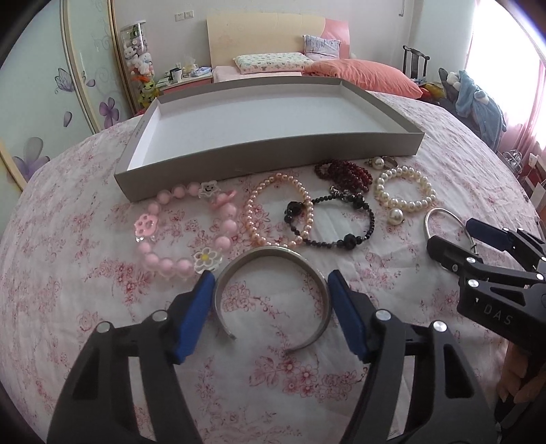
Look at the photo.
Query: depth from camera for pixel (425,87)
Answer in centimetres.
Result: approx. 141.5 centimetres
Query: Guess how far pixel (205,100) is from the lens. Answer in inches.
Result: approx. 11.1 inches
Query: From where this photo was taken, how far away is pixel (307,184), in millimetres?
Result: approx. 175 millimetres
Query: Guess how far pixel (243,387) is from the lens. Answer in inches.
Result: approx. 3.4 inches
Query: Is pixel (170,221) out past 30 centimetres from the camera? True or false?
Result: false
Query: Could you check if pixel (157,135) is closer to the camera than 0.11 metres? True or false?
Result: false
